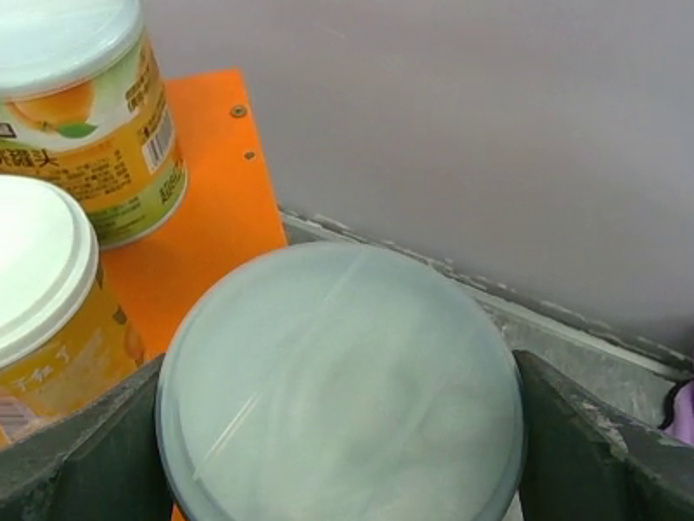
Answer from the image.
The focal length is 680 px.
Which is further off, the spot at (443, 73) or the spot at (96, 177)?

The farther one is the spot at (443, 73).

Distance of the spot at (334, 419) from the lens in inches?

About 4.7 inches from the camera.

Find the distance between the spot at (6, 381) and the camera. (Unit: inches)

6.8 inches or so.

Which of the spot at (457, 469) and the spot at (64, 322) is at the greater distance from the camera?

The more distant is the spot at (64, 322).

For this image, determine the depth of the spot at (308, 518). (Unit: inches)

About 4.3 inches.

